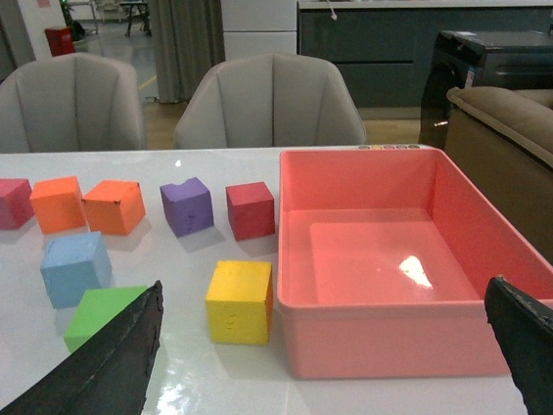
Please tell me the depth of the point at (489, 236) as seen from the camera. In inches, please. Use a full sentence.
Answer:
The point at (489, 236) sits 17.5 inches from the camera.
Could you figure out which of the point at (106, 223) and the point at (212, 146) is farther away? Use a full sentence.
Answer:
Between the point at (106, 223) and the point at (212, 146), the more distant from the lens is the point at (212, 146).
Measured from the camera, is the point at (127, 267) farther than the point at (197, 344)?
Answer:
Yes.
